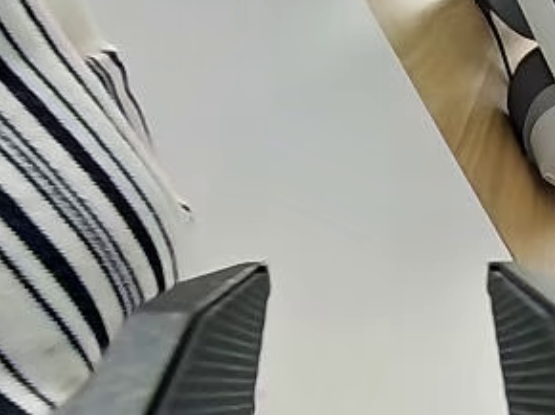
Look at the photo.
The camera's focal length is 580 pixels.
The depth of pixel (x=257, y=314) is 10 cm.
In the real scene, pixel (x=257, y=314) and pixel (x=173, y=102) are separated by 10 cm, point to point.
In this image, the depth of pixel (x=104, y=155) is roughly 14 cm.
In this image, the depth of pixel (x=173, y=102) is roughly 18 cm.
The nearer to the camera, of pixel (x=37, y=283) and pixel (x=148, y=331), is pixel (x=148, y=331).
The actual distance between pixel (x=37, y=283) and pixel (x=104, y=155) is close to 3 cm.
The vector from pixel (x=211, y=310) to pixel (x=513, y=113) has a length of 45 cm.
